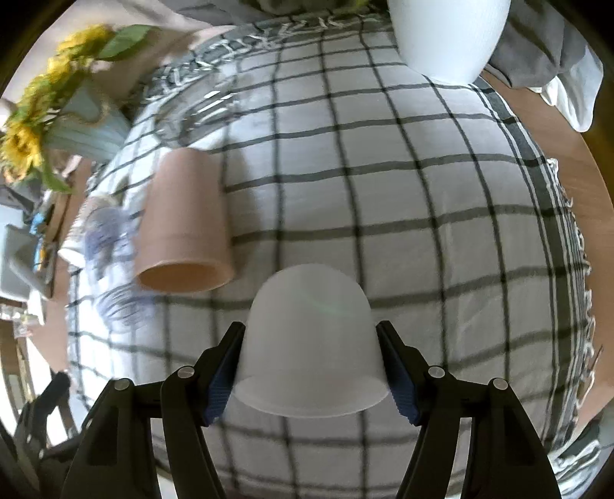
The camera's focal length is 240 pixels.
Quick one: the white cup at 311,346 or the spot at pixel 340,63, which is farther out from the camera?
1) the white cup at 311,346
2) the spot at pixel 340,63
2) the spot at pixel 340,63
From this vantage point, how far off is the spot at pixel 123,308?
1) 8.1 cm
2) 28.1 cm
3) 15.1 cm
4) 4.3 cm
3) 15.1 cm
Which of the spot at pixel 210,271 or the spot at pixel 219,171 is the shorter distance from the camera?
1) the spot at pixel 210,271
2) the spot at pixel 219,171
1) the spot at pixel 210,271
In this image, is the spot at pixel 329,253 over 10 cm away from the camera?
1) Yes
2) No
1) Yes
What distance separates the spot at pixel 202,289 from the camera?
1) 11.8 cm
2) 40.4 cm
3) 17.8 cm
4) 26.8 cm
3) 17.8 cm
how far is the white cup at 311,346 from the spot at pixel 123,308 in real life
1) 37.8 cm
2) 17.4 cm
3) 25.6 cm
2) 17.4 cm
I want to know how far the spot at pixel 490,175 is from the camera.
1) 7.3 cm
2) 15.1 cm
3) 31.4 cm
2) 15.1 cm
